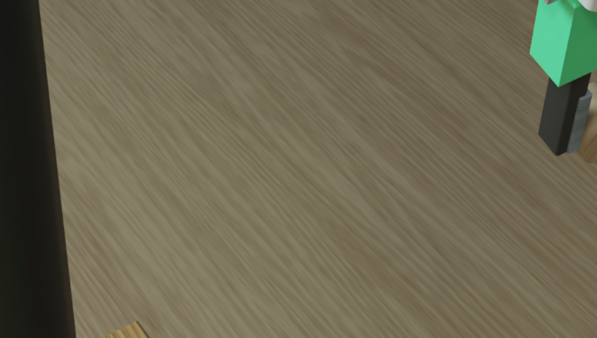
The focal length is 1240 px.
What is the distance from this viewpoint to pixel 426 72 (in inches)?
88.60

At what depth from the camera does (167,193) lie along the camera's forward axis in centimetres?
200.5

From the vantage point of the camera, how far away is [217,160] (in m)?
2.066

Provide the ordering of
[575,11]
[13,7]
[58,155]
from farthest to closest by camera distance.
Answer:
1. [58,155]
2. [575,11]
3. [13,7]

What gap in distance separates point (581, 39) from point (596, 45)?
14 millimetres

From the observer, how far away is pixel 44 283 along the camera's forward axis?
0.340 m

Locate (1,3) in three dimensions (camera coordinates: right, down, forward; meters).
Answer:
(-0.067, -0.037, 0.278)

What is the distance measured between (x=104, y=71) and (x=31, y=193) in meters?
1.953

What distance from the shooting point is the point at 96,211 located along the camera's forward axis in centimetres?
197.2

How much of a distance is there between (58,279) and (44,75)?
65mm

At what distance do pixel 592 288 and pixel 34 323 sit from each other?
5.284 feet

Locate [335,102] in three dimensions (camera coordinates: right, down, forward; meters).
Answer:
(0.065, -0.117, 2.184)

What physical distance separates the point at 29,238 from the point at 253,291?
5.036 ft

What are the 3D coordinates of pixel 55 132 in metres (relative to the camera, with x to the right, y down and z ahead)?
(-0.416, -0.063, 2.115)

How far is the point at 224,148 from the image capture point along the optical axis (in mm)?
2090

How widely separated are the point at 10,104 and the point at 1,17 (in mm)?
24

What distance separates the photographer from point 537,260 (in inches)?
75.00

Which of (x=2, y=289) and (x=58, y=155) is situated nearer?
(x=2, y=289)

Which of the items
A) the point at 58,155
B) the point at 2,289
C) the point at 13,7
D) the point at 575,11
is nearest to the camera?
the point at 13,7

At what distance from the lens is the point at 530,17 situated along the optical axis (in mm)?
2382

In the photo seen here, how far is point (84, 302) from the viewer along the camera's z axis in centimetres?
183.0

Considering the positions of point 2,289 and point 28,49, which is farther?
point 2,289

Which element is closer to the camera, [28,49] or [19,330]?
[28,49]
